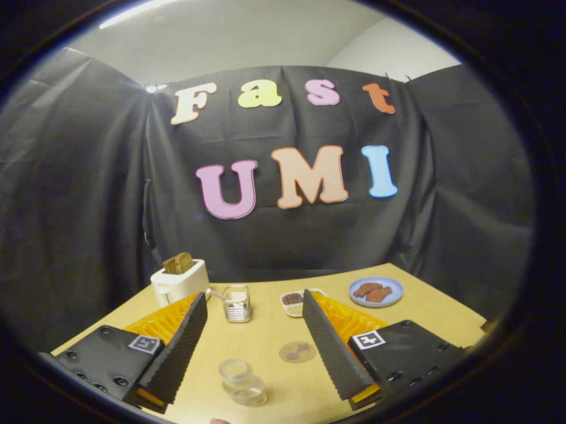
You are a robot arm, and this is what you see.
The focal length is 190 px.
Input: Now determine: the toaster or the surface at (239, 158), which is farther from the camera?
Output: the surface at (239, 158)
